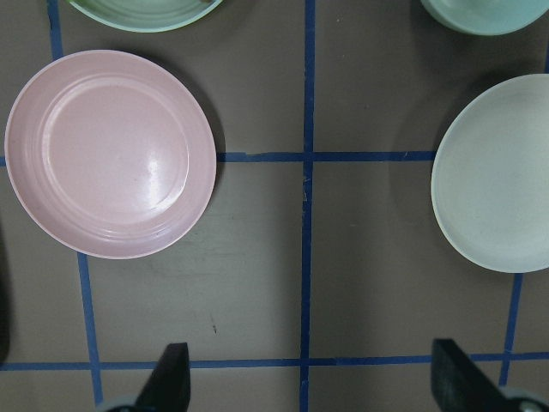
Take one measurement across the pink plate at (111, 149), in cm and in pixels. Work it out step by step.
Actual size ≈ 20.1 cm
Edges: (110, 51), (110, 257)
Size in pixels = 257 − 51 = 206 px
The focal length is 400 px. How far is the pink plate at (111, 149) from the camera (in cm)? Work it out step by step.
Distance = focal length × actual size ÷ size in pixels = 400 × 20.1 ÷ 206 = 39.0 cm
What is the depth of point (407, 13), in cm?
38.3
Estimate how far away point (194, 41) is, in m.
0.38
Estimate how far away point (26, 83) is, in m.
0.39
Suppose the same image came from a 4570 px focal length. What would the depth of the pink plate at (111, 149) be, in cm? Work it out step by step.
Distance = focal length × actual size ÷ size in pixels = 4570 × 20.1 ÷ 206 = 445.9 cm
